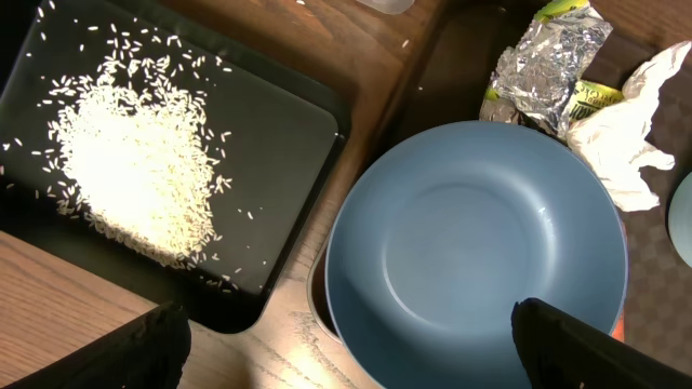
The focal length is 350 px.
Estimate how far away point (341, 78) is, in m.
0.272
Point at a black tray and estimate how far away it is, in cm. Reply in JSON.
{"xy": [284, 113], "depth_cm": 27.1}
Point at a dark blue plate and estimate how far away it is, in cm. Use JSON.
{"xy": [477, 227], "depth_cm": 27.7}
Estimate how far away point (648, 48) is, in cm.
27.1
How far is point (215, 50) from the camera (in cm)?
26.6
